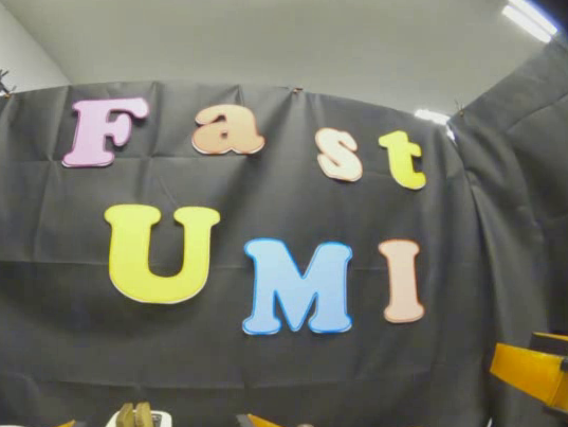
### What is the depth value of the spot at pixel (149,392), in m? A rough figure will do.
0.78 m

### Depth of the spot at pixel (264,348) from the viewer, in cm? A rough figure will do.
92 cm

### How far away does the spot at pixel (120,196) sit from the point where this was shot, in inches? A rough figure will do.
40 in

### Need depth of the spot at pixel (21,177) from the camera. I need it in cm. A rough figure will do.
96 cm

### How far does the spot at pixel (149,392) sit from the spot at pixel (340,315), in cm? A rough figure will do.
65 cm

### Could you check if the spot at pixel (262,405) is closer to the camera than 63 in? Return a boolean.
true

